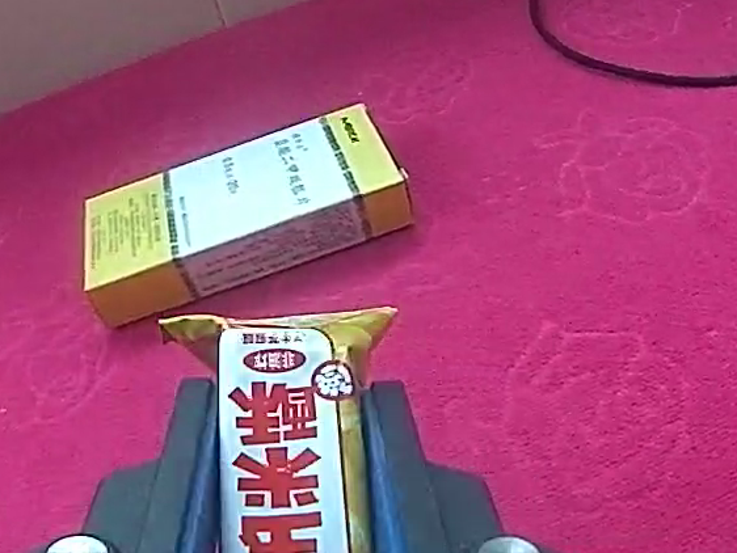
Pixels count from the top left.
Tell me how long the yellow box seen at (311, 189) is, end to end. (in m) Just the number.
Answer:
0.117
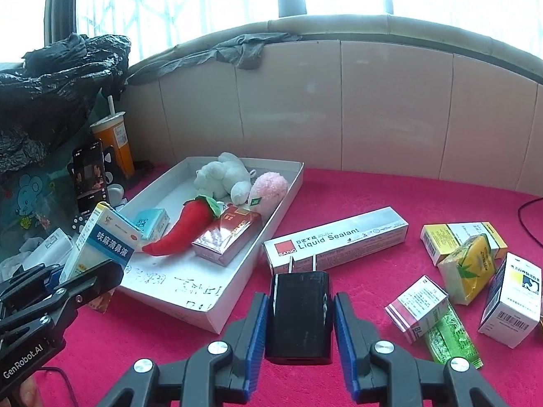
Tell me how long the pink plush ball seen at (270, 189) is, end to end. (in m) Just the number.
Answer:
0.058
